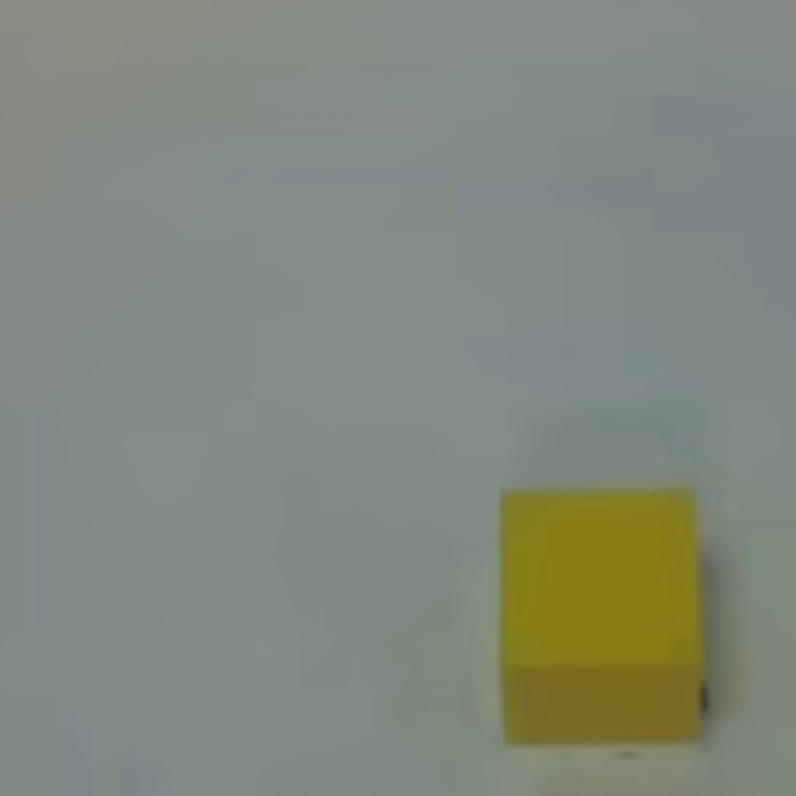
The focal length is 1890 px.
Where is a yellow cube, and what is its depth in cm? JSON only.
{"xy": [601, 567], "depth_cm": 37.4}
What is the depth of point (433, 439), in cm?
43.8
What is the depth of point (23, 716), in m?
0.407
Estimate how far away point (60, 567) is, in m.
0.425
